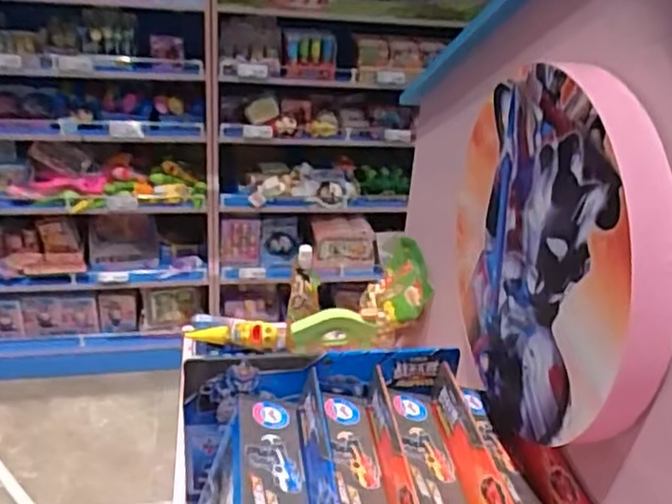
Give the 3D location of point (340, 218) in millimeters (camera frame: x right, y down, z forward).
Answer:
(17, -116, 2253)

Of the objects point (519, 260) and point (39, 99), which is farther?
point (39, 99)

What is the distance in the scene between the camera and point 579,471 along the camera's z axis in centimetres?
50.0

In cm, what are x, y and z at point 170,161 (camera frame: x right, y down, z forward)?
(-54.9, -30.0, 220.4)

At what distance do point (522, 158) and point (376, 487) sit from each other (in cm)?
29.9

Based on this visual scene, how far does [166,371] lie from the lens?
7.787 ft

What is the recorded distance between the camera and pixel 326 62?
6.621ft

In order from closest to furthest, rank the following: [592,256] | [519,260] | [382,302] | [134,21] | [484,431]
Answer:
[592,256]
[519,260]
[484,431]
[382,302]
[134,21]

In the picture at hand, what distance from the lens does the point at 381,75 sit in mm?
2029

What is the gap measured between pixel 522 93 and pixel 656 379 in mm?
228

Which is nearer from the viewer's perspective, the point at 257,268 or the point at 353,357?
the point at 353,357

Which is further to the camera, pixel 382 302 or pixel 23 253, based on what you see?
pixel 23 253

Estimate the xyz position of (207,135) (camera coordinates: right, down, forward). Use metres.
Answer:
(-0.411, -0.374, 2.120)

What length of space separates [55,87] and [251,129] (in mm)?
605

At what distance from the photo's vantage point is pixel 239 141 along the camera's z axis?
2232 mm

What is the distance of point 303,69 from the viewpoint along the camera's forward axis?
204.1 centimetres

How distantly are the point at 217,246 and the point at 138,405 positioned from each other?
23.83 inches

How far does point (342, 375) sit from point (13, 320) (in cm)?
199.7

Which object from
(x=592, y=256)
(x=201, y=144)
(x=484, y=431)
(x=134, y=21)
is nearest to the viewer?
(x=592, y=256)

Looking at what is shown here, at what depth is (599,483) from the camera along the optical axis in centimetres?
48.6

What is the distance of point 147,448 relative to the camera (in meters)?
2.038

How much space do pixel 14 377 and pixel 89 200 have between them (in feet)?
2.373

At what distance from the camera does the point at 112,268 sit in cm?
223.4
